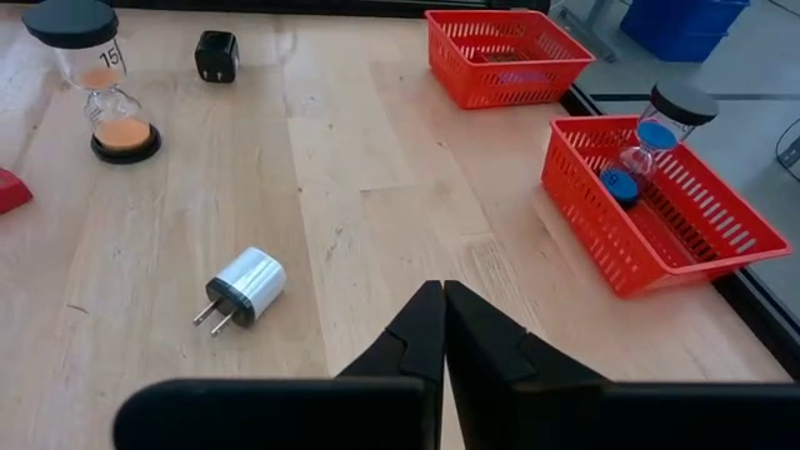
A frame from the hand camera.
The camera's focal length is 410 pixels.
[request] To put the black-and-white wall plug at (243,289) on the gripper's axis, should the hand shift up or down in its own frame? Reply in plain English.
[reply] For pointing at the black-and-white wall plug at (243,289), the required vertical shift in the tool frame is down.
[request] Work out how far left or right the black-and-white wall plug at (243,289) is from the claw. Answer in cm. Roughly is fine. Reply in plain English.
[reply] 10 cm left to line up with the black-and-white wall plug at (243,289).
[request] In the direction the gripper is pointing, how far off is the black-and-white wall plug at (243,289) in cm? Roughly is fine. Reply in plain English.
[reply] Roughly 10 cm.
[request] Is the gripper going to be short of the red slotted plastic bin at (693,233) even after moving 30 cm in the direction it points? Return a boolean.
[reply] false
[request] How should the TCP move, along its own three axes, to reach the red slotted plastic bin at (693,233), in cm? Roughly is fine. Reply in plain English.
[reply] The fingertips will meet the red slotted plastic bin at (693,233) after a gripper-frame move of 22 cm right, 6 cm down and 20 cm forward.
